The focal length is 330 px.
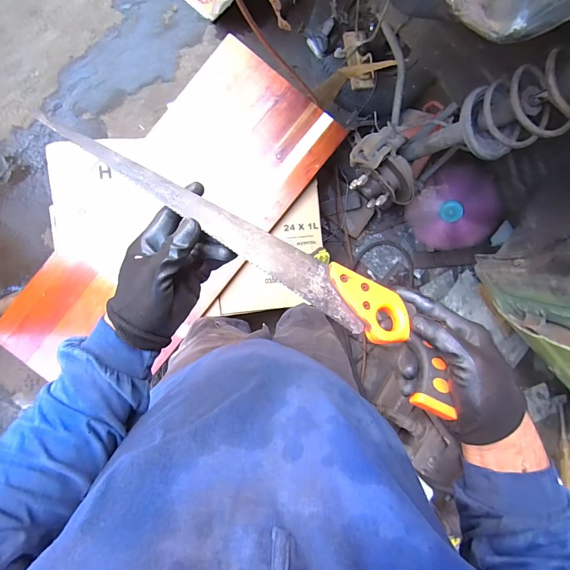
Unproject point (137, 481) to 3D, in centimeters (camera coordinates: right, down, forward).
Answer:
(-9.8, 13.1, 21.9)

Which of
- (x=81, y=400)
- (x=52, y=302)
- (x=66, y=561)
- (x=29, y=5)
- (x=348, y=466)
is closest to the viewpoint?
(x=66, y=561)

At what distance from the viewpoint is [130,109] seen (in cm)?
130.9

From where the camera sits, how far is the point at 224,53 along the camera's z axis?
108.4 cm

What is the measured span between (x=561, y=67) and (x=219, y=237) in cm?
65.7

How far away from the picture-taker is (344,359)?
722 mm

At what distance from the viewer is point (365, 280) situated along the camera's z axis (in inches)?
14.10

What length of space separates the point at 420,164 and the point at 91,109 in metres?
1.33

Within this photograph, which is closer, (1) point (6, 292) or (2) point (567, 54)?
(2) point (567, 54)

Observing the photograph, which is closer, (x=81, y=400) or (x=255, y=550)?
(x=255, y=550)

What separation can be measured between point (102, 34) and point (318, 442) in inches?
65.55

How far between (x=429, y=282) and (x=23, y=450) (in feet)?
5.03

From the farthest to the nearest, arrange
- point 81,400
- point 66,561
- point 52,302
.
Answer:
point 52,302
point 81,400
point 66,561

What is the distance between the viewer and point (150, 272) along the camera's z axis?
323 millimetres

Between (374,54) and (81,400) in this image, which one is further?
(374,54)

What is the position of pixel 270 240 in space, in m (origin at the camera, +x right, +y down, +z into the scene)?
(-0.016, -0.049, 0.356)

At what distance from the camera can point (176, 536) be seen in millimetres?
180

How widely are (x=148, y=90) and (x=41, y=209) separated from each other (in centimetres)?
64.0

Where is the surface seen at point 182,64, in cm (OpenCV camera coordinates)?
(-41.2, -88.5, 131.4)

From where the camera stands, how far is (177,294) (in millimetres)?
365

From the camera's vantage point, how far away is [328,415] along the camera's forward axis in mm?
292

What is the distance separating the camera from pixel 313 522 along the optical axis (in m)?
0.20

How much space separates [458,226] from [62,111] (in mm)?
1619
